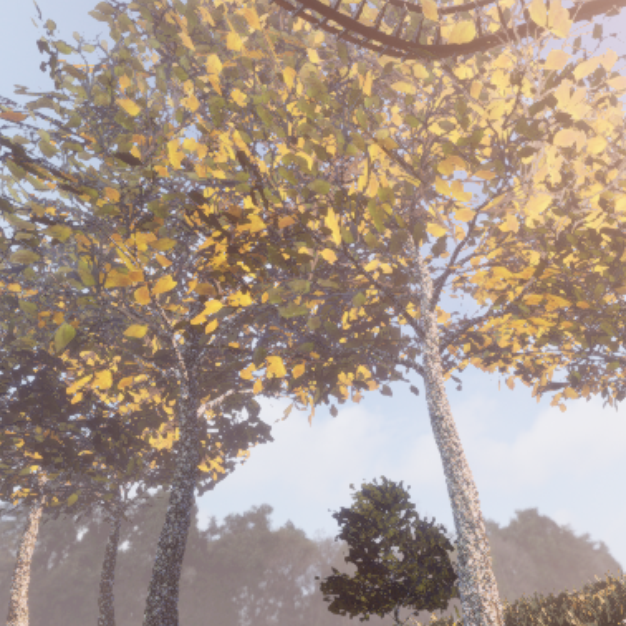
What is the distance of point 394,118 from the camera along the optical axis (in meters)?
28.3

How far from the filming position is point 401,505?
2032 centimetres

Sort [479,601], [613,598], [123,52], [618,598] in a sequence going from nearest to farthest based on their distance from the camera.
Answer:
[479,601] < [618,598] < [613,598] < [123,52]

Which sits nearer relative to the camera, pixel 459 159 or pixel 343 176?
pixel 459 159

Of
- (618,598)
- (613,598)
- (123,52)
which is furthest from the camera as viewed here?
(123,52)

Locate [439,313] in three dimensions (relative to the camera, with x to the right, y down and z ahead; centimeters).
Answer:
(839, -15, 3442)

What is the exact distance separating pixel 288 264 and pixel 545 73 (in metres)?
13.5

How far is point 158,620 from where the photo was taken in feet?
77.2

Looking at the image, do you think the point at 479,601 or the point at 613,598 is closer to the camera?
the point at 479,601

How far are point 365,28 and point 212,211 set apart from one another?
10006 mm

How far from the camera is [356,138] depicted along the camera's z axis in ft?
60.5

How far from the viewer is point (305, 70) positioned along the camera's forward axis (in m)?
25.5

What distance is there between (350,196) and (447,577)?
48.6 feet

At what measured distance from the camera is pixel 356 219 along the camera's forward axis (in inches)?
835

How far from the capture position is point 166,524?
25.1 metres

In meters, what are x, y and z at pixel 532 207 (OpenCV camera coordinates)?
(8.95, -4.36, 20.51)

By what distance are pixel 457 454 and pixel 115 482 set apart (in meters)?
29.3

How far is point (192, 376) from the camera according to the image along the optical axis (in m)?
28.8

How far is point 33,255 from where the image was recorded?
2498 cm

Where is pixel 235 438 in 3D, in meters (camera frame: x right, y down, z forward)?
(-5.65, 9.09, 42.41)

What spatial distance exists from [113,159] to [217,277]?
739 cm

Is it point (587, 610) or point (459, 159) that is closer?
point (459, 159)

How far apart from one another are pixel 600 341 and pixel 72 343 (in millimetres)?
29815
